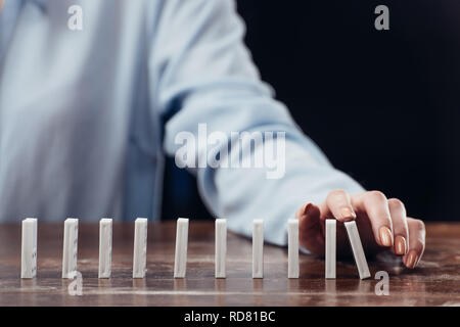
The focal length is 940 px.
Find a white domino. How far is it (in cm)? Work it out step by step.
Position in the image: (29, 248)
Endpoints: (28, 277), (30, 218)
Span in pixels = √((30 - 28)² + (277 - 218)²) = 59 px
Actual span ≈ 4.7 cm
Distance from the camera = focal length · actual span / span in pixels = 940 · 4.7 / 59 = 74.9 cm
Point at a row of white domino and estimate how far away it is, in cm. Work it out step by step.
Position in the image: (181, 248)
Endpoints: (21, 248), (362, 248)
Span in pixels = 362 - 21 = 341 px
Actual span ≈ 27.1 cm
Distance from the camera = focal length · actual span / span in pixels = 940 · 27.1 / 341 = 74.7 cm
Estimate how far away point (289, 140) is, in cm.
108.1
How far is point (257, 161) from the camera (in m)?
1.053
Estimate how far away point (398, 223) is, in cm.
78.8
